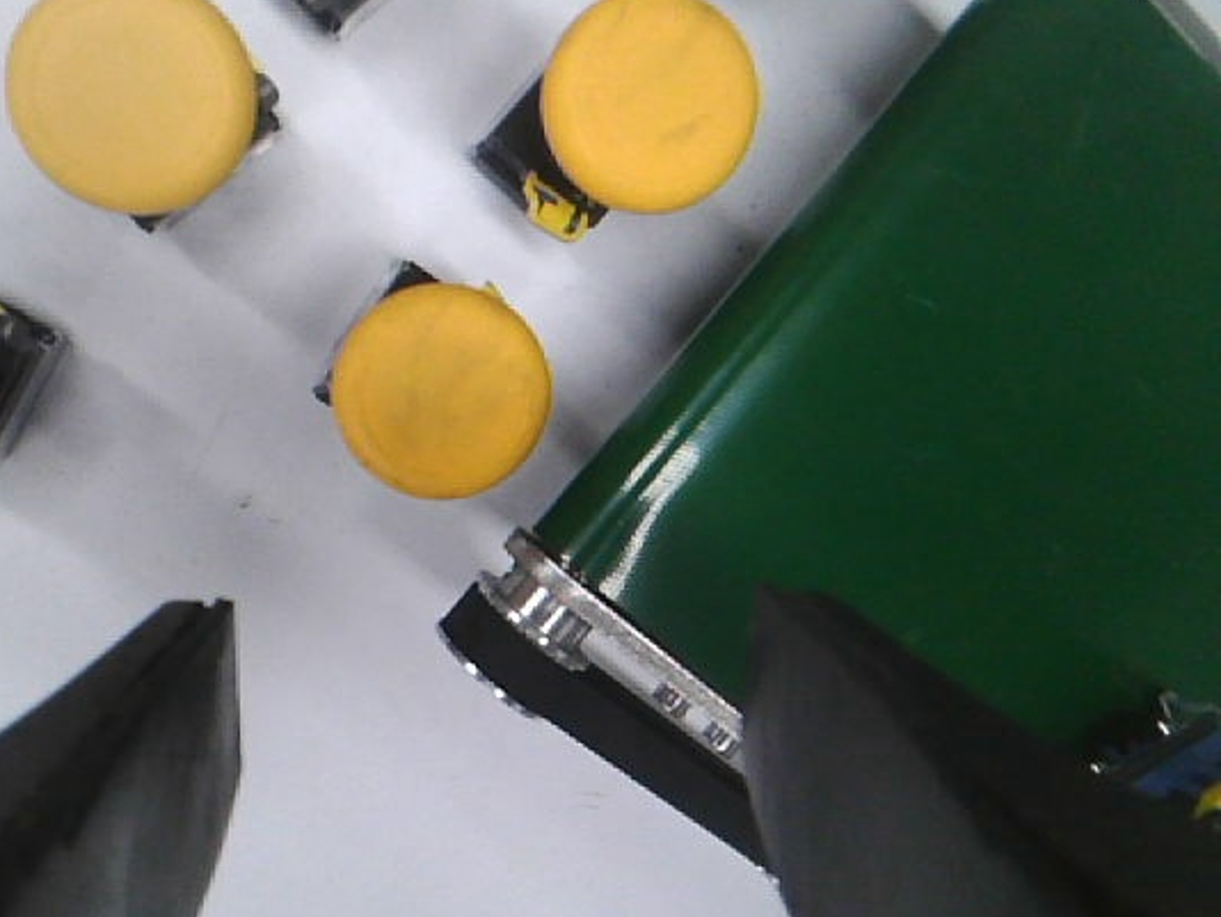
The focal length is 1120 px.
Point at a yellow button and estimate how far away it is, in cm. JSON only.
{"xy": [131, 74], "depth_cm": 17.6}
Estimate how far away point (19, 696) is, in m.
0.262
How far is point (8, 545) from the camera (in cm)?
25.6
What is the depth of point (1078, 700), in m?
0.228
